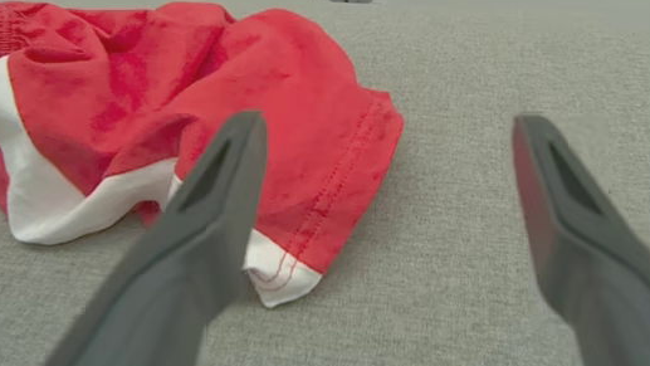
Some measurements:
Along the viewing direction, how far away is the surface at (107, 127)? approximately 263 mm
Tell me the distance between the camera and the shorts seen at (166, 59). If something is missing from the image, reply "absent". approximately 283 mm
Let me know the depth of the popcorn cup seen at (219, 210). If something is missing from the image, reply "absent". absent
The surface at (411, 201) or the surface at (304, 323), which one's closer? the surface at (304, 323)
